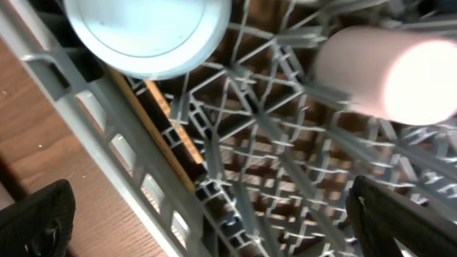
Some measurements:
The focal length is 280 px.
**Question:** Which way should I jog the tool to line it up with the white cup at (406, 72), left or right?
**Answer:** right

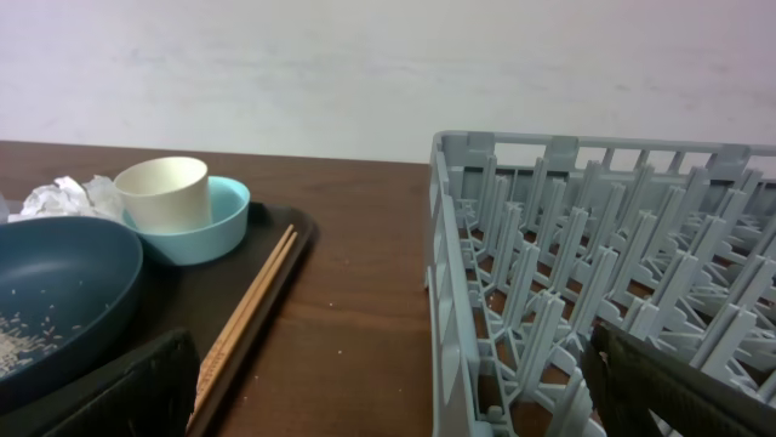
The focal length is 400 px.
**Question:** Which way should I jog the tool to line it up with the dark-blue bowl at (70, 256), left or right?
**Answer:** left

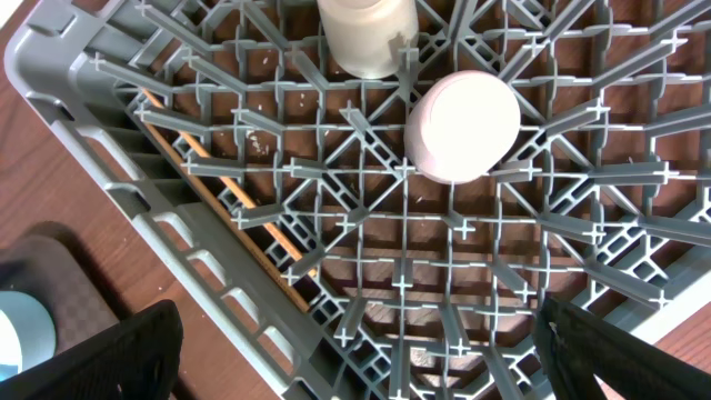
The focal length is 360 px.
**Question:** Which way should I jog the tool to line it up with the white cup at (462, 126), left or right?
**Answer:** right

